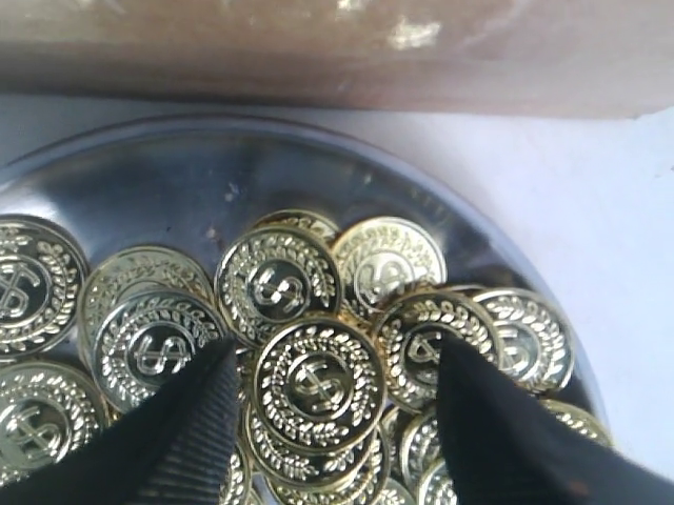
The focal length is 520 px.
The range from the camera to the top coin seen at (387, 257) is 13.1 cm.
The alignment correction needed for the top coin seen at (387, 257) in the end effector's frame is 1.2 cm to the right and 2.1 cm up.
